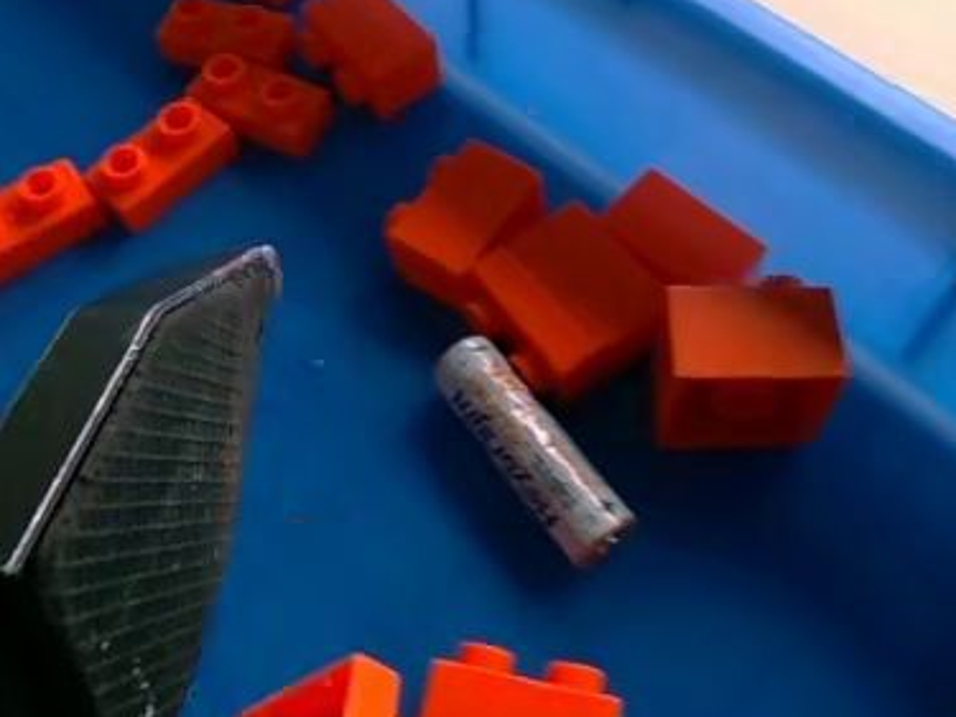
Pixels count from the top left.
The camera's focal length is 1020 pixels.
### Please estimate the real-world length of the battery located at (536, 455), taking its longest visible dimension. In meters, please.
0.045

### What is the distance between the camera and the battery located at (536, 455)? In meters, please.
0.175

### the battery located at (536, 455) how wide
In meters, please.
0.013

